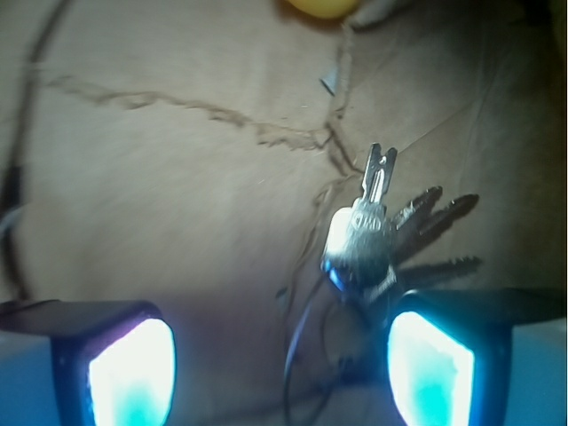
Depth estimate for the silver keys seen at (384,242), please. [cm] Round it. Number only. 10
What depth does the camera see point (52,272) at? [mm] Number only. 94
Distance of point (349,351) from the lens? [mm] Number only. 105
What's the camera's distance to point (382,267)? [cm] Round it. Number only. 10
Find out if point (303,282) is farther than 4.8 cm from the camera Yes.
